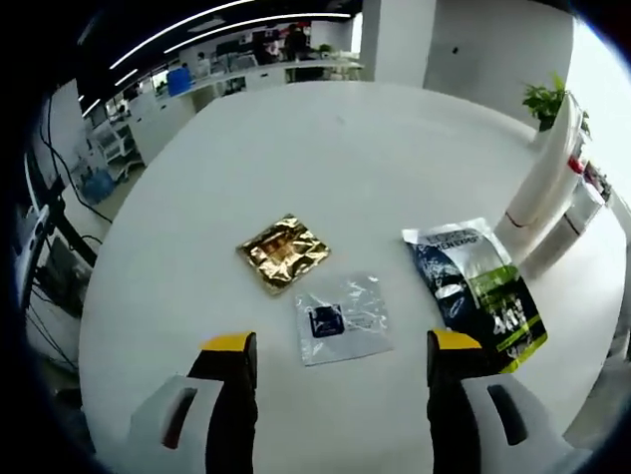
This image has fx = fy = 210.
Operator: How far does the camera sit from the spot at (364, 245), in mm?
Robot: 178 millimetres.
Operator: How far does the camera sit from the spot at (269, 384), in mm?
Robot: 112 millimetres.
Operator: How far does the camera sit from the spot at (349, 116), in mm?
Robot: 389 millimetres.
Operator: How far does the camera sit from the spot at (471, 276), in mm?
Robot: 144 millimetres.
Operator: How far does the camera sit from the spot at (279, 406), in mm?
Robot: 102 millimetres.
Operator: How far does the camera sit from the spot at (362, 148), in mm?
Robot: 290 millimetres.
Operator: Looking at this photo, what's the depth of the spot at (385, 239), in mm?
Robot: 180 millimetres.
